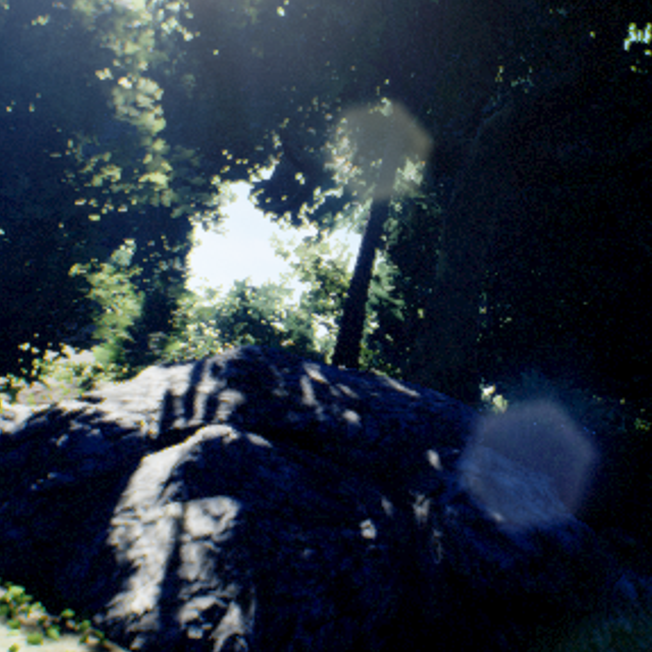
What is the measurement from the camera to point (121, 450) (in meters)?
8.29

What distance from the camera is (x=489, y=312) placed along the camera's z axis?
1484 inches

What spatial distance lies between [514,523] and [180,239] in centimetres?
4221

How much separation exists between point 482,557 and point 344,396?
10.4 ft

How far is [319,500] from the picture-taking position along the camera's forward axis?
7626mm

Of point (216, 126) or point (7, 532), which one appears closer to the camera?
point (7, 532)

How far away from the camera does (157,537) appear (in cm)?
707

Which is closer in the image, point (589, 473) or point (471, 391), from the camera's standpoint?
point (589, 473)

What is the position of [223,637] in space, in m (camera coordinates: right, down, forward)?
(-0.76, 2.46, 6.13)

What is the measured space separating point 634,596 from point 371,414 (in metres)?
3.70

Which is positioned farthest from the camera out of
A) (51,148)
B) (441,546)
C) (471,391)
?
(471,391)

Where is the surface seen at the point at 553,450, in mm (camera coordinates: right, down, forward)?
(2912, 1593, 9012)

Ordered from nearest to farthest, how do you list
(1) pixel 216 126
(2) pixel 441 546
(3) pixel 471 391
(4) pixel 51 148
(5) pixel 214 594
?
(4) pixel 51 148
(5) pixel 214 594
(2) pixel 441 546
(3) pixel 471 391
(1) pixel 216 126

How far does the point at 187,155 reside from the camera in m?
5.85

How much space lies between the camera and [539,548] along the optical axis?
668cm

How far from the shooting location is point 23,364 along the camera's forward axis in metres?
5.00

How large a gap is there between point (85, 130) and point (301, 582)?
413 cm

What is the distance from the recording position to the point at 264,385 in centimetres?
947

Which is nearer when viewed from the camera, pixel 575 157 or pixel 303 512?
pixel 303 512

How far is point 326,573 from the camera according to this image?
22.4 ft

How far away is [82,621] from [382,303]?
3451cm

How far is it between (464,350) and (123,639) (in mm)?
19533

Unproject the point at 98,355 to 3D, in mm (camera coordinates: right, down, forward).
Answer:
(-20518, 2576, 72339)
